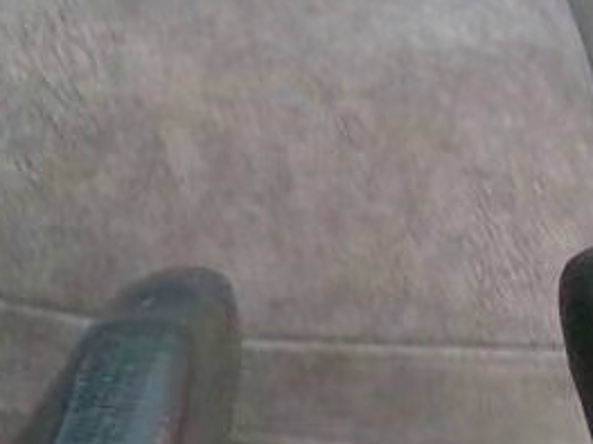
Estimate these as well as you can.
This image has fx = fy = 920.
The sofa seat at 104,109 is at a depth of twenty-nine centimetres.
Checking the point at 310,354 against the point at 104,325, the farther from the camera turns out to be the point at 310,354.
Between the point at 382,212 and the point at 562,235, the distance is eight centimetres.
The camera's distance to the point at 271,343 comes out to thirty centimetres.
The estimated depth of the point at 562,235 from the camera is thirty-five centimetres.
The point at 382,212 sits thirty-two centimetres from the camera.
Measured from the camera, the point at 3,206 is twenty-eight centimetres away.
